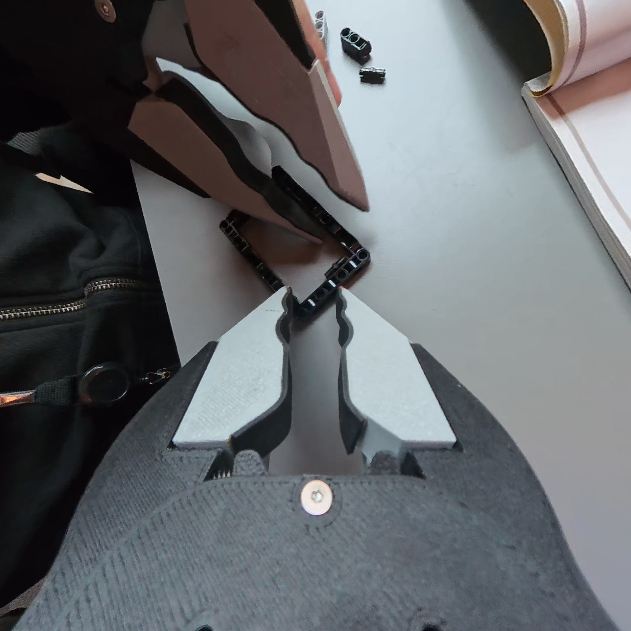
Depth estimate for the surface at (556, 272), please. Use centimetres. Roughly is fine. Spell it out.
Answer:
Thirteen centimetres
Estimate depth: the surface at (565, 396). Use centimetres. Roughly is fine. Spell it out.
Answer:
Twelve centimetres
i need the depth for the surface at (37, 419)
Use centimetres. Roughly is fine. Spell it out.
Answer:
Seventeen centimetres
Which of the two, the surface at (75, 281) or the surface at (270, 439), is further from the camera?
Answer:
The surface at (75, 281)
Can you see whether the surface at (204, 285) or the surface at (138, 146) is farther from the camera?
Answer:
The surface at (204, 285)
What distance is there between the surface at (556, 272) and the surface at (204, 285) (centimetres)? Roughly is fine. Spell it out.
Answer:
Twenty centimetres
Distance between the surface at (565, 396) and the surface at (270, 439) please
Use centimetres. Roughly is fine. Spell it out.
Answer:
Fourteen centimetres
